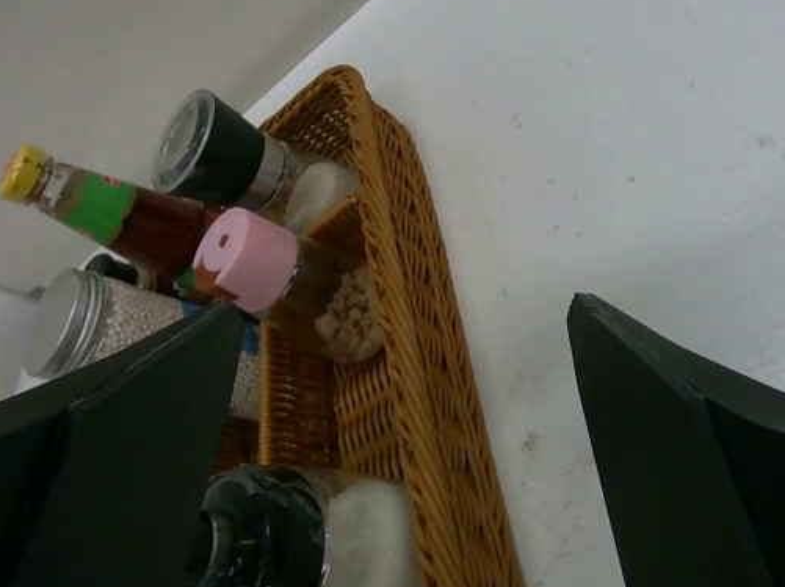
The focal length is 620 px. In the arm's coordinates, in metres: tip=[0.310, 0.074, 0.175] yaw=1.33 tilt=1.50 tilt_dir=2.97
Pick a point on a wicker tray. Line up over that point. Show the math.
Wicker tray: at (398, 414)
Going straight down, the gripper lands at: (670, 440)
Gap right in the image ≈ -0.089 m
Gap up in the image ≈ 0.015 m
Image right, in the arm's axes = (cos(yaw), sin(yaw)) = (cos(1.33), sin(1.33)) = (0.238, 0.971)
Image up, in the arm's axes = (-sin(yaw), cos(yaw)) = (-0.971, 0.238)
Move = gap right × image right + gap up × image up = -0.089 × (0.238, 0.971) + 0.015 × (-0.971, 0.238) = (-0.036, -0.083) m
New position = tip + move = (0.310, 0.074) + (-0.036, -0.083) = (0.274, -0.009) m
Length of the move = √((-0.036)² + (-0.083)²) = 0.090 m
Lined up to begin with (within 0.02 m)? 0.090 ≥ 0.02, so no
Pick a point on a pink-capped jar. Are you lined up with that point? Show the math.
Pink-capped jar: at (253, 263)
Going straight down, the gripper lands at: (670, 440)
Gap right in the image ≈ -0.141 m
Gap up in the image ≈ 0.089 m
Image right, in the arm's axes = (cos(yaw), sin(yaw)) = (cos(1.33), sin(1.33)) = (0.238, 0.971)
Image up, in the arm's axes = (-sin(yaw), cos(yaw)) = (-0.971, 0.238)
Move = gap right × image right + gap up × image up = -0.141 × (0.238, 0.971) + 0.089 × (-0.971, 0.238) = (-0.120, -0.116) m
New position = tip + move = (0.310, 0.074) + (-0.120, -0.116) = (0.190, -0.042) m
Length of the move = √((-0.120)² + (-0.116)²) = 0.167 m
Lined up (within 0.02 m)? 0.167 ≥ 0.02, so no
